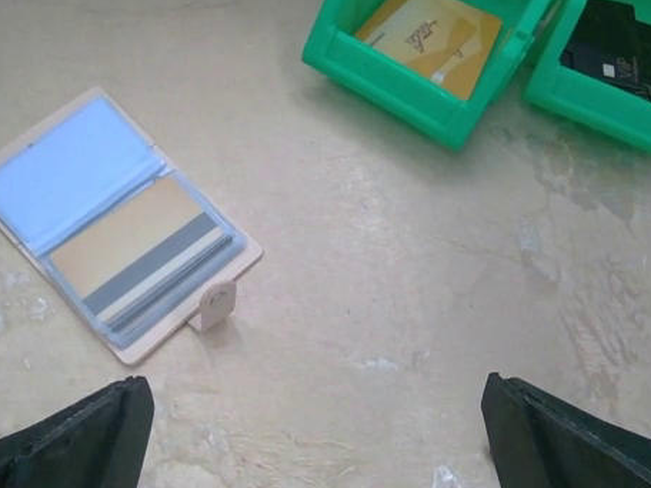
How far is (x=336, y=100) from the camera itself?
433 millimetres

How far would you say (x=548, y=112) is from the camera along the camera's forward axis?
455 millimetres

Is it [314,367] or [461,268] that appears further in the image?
[461,268]

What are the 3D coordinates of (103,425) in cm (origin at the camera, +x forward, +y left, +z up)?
(11.5, 4.2, -3.4)

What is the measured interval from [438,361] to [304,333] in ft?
0.268

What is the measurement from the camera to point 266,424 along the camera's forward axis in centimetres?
34.0

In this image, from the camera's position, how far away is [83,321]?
1.148 ft

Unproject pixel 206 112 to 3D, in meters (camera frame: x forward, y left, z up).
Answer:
(0.416, 0.080, 0.088)

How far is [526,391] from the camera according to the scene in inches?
4.88

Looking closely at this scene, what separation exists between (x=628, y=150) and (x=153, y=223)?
0.338 m

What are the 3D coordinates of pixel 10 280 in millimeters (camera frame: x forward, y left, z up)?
(354, 181, -21)

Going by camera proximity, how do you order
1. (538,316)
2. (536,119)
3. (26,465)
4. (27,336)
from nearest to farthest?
(26,465) < (27,336) < (538,316) < (536,119)

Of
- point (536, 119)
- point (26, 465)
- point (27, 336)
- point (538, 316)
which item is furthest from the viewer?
point (536, 119)

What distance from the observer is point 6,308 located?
347 mm

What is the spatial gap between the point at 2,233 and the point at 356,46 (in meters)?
0.244

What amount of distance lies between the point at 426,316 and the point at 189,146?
186mm

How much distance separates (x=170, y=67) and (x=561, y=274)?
297 millimetres

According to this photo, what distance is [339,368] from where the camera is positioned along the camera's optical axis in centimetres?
35.8

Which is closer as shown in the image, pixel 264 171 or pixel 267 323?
pixel 267 323

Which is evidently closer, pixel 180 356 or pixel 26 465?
pixel 26 465

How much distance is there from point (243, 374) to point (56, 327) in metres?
0.109

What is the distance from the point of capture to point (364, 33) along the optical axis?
452mm

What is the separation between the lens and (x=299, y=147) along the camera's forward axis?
414 millimetres
